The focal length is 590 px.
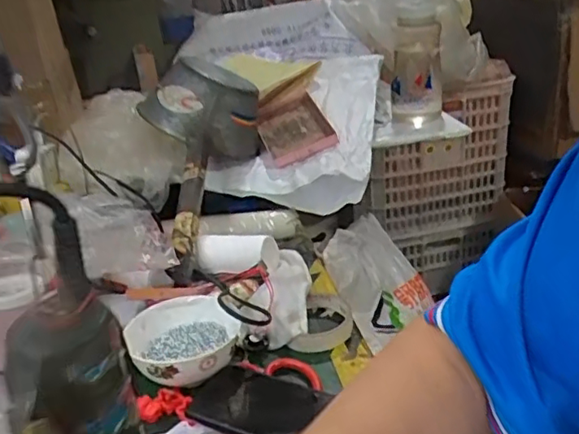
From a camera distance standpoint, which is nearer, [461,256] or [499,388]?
[499,388]

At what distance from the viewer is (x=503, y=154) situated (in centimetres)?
153.8

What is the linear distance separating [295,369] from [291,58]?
1.085 metres

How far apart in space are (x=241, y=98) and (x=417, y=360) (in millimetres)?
664

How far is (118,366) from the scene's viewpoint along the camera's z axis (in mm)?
256

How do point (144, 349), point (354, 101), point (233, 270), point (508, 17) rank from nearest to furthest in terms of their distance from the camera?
point (144, 349) → point (233, 270) → point (354, 101) → point (508, 17)

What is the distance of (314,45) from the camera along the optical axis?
152.7 centimetres

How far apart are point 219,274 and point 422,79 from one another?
1.832ft

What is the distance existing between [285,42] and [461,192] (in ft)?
2.085

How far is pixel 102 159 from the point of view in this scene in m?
0.921

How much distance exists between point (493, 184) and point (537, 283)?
135.8cm

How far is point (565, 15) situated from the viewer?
1306 mm

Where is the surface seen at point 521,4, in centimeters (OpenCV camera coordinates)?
(60.2, -55.2, 149.1)

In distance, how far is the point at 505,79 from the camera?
150.4 cm

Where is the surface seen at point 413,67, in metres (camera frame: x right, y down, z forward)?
(0.221, -0.268, 1.039)

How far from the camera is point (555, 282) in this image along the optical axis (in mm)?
270

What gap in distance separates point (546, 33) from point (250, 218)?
1.118 metres

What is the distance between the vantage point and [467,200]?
1577 millimetres

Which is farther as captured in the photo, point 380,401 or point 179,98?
point 179,98

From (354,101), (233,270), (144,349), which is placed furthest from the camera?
(354,101)

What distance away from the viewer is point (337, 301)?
671mm

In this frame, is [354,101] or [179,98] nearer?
[179,98]

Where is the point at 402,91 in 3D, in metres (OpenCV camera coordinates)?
(0.206, -0.229, 1.060)
